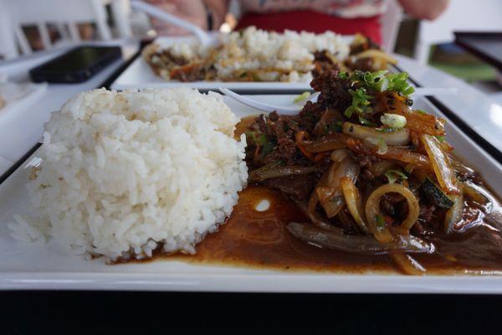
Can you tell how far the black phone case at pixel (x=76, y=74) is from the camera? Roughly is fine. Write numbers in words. Four hundred sixty-five millimetres
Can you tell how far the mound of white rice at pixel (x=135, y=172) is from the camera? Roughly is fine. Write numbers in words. Two hundred fifty-seven millimetres
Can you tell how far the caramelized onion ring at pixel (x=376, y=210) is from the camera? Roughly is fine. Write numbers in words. Two hundred seventy-four millimetres
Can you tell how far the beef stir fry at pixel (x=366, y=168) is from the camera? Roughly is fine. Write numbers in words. Two hundred eighty-four millimetres
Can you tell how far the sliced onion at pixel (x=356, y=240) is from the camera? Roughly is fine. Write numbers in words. Two hundred sixty-five millimetres
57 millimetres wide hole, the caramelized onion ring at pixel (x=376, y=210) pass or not Yes
